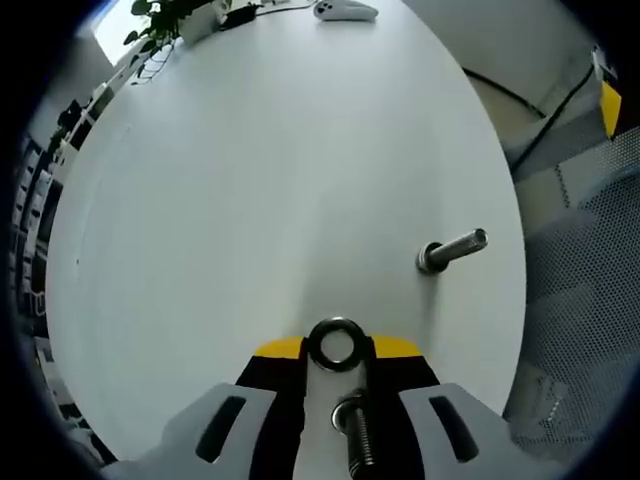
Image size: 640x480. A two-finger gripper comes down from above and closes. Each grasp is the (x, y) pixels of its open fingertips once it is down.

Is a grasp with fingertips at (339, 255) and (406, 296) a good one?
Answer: No

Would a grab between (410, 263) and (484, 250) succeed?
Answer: Yes

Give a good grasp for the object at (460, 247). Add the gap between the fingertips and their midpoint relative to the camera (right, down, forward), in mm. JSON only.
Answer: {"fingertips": [[445, 290], [452, 213]], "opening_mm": 44, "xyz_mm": [64, 4, 103]}

